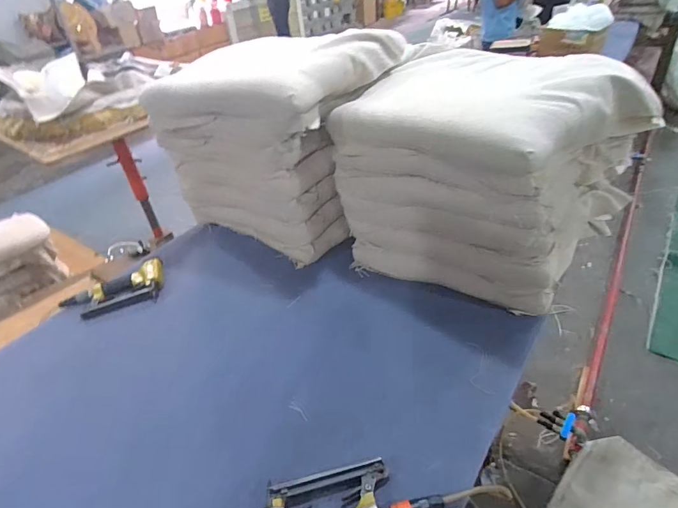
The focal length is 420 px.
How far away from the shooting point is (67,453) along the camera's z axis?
2.525 ft

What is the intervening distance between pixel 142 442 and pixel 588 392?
57.30 inches

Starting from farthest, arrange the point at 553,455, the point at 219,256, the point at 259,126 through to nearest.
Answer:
the point at 553,455
the point at 219,256
the point at 259,126

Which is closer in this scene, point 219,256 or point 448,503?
point 448,503

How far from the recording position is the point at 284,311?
0.955 meters

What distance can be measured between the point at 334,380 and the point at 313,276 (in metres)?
0.314

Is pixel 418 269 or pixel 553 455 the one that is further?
pixel 553 455

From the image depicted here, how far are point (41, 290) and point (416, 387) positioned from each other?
84.77 inches

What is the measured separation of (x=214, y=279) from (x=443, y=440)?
26.62 inches

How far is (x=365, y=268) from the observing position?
102.5cm

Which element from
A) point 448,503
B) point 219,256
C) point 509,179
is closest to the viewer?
point 448,503

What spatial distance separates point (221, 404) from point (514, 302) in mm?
602

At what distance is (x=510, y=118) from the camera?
68.0cm

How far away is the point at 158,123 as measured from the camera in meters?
1.008

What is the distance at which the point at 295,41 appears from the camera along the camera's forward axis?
1.106 metres

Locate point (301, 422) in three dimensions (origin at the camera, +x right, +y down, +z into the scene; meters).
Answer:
(-0.064, 0.294, 0.739)

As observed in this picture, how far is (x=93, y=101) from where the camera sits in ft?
4.241

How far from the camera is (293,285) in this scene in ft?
3.370

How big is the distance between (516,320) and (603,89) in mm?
443

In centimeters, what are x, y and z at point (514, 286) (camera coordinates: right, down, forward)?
(34.6, 6.5, 83.1)

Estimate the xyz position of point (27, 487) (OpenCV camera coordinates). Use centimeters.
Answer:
(-53.8, 40.4, 73.5)

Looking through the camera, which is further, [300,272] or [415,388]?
[300,272]

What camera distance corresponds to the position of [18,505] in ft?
2.335
